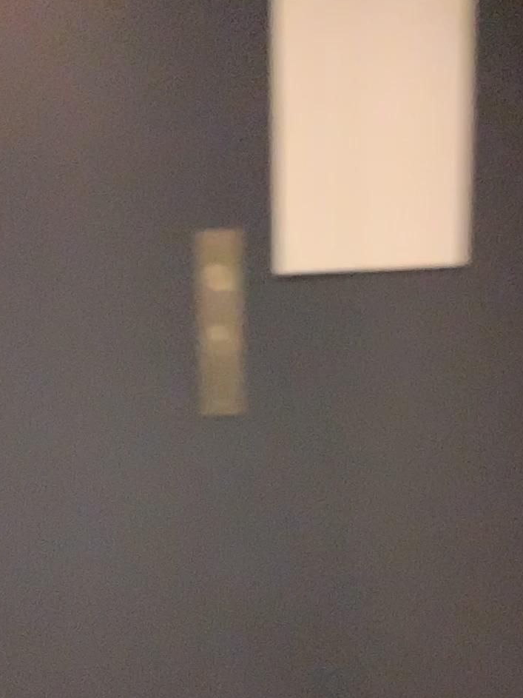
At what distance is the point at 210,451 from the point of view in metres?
1.95

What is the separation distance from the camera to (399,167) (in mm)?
1939

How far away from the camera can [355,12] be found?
74.2 inches

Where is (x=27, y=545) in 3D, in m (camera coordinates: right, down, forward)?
(-0.38, 0.32, 1.92)

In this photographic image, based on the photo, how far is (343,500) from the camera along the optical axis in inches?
78.8

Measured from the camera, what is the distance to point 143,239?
1889 mm

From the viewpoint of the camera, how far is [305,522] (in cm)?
199

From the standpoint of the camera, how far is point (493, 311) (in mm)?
1957

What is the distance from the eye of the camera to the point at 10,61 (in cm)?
179

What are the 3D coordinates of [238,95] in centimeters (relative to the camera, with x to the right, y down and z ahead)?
(-4, -39, 189)

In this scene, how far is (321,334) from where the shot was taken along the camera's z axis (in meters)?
1.98

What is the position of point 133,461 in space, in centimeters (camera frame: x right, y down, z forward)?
(-21, 18, 193)
